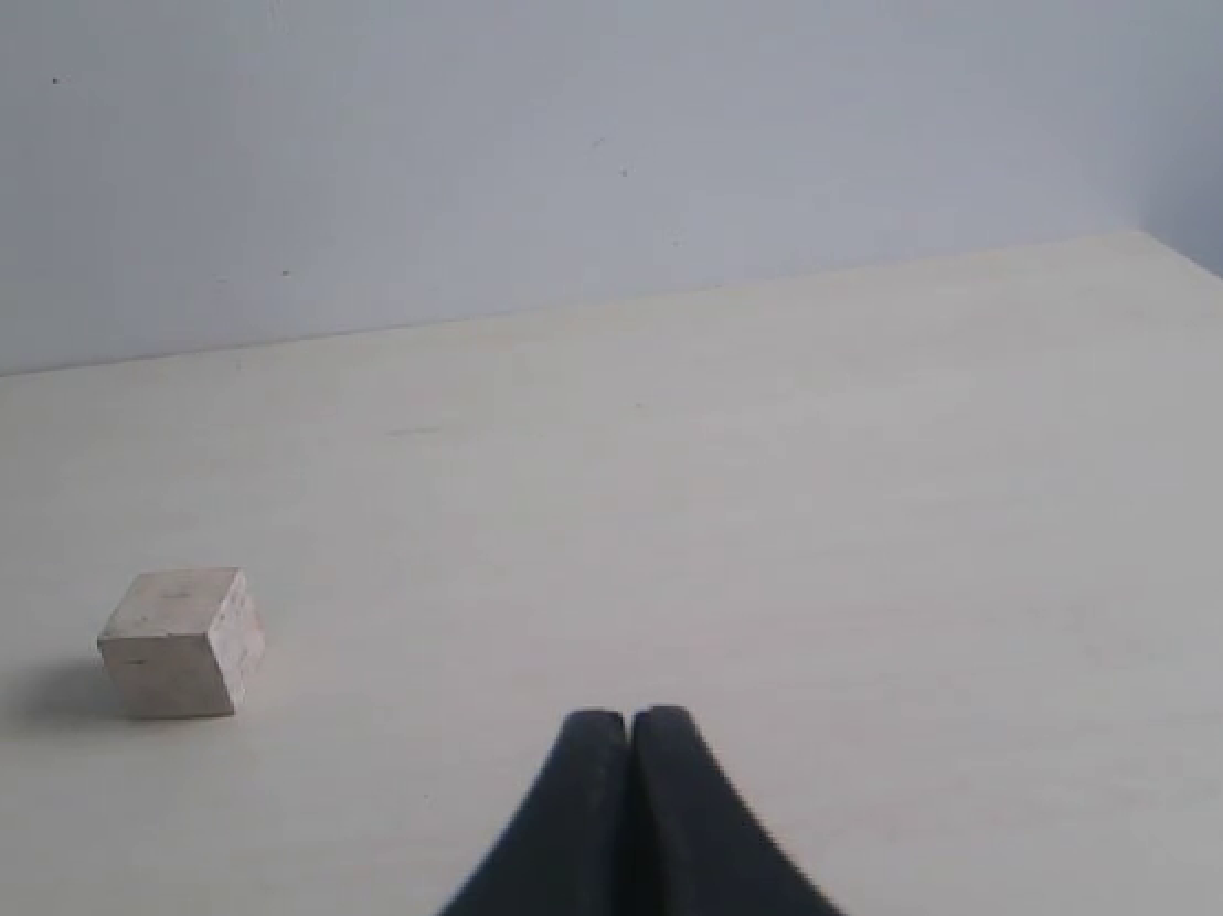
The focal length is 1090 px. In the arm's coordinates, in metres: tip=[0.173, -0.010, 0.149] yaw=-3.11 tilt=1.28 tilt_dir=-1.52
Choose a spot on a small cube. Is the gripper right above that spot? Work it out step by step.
Small cube: pixel (184, 641)
Where the gripper would land: below the picture
Gap right in the picture ≈ -0.157 m
Gap up in the picture ≈ 0.193 m
Picture right, in the arm's axes = (cos(yaw), sin(yaw)) = (cos(-3.11), sin(-3.11)) = (-1.000, -0.032)
Picture up, in the arm's axes = (-sin(yaw), cos(yaw)) = (0.032, -1.000)
Move = gap right * picture right + gap up * picture up = -0.157 * (-1.000, -0.032) + 0.193 * (0.032, -1.000) = (0.163, -0.188) m
New position = tip + move = (0.173, -0.010) + (0.163, -0.188) = (0.336, -0.198) m
Length of the move = sqrt(0.163^2 + (-0.188)^2) = 0.249 m
Lined up (within 0.02 m)? 0.249 >= 0.02, so no
